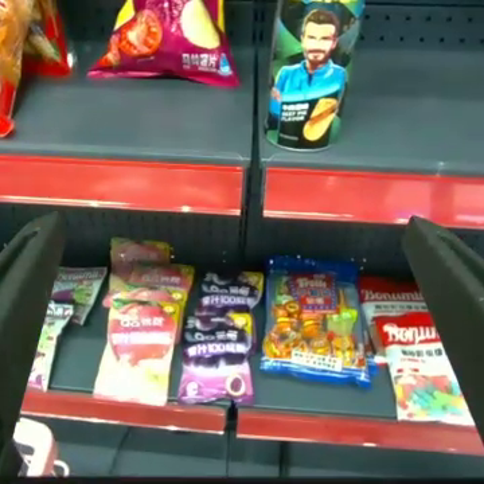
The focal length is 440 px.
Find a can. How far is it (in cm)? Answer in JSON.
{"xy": [316, 28], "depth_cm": 31.0}
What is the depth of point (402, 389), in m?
0.645
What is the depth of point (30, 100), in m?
0.453
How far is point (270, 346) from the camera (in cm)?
67.8
